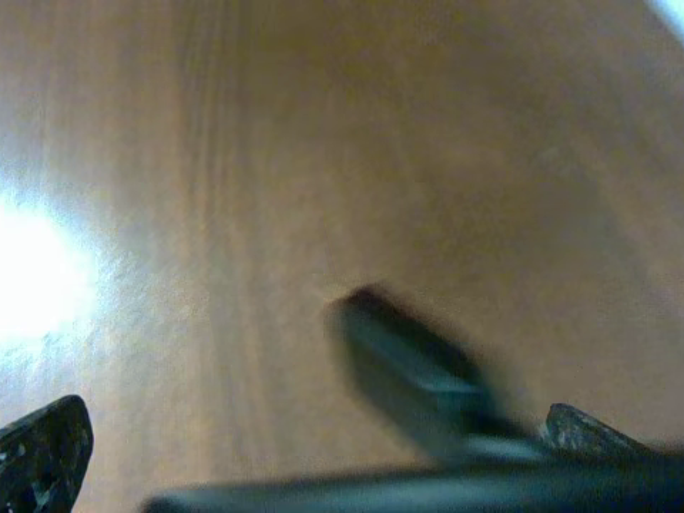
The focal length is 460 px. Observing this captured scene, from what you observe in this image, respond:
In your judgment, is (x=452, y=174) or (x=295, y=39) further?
(x=295, y=39)

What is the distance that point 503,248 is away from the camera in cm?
30.5

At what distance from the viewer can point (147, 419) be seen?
243mm

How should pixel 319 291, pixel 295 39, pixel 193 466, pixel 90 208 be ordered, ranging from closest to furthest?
pixel 193 466 < pixel 319 291 < pixel 90 208 < pixel 295 39

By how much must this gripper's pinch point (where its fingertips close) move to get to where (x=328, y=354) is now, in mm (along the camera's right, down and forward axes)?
(-3, 22, 172)

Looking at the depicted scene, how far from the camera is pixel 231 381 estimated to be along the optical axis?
25.6 centimetres

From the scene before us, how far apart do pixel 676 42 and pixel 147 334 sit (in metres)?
0.490

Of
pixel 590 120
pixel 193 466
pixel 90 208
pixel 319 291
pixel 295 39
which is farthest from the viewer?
pixel 295 39

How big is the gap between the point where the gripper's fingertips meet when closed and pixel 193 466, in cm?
17.3

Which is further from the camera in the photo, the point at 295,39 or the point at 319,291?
the point at 295,39

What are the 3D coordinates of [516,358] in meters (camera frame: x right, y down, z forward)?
(0.100, 0.059, 0.271)

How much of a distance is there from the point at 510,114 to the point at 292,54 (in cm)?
18.4

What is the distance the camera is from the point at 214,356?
0.859 ft

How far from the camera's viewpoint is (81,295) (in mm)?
275

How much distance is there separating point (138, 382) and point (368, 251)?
0.515ft

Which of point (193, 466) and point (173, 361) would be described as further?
point (173, 361)

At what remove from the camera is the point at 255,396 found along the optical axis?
253 mm

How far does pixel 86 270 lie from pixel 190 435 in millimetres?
126

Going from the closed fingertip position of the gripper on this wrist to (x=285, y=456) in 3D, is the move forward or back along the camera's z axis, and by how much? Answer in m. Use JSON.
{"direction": "forward", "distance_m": 0.144}

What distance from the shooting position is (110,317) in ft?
0.885

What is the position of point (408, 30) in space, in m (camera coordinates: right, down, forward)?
(0.058, -0.199, 0.408)

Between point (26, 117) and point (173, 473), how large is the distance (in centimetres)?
29.0

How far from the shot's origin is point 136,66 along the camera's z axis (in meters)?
0.373

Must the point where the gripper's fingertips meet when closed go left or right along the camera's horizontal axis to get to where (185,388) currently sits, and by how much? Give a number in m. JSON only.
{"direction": "left", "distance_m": 0.082}

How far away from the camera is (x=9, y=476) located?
69mm

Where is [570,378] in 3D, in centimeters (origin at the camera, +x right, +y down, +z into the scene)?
(12.9, 6.9, 26.7)

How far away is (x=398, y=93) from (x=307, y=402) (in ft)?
0.814
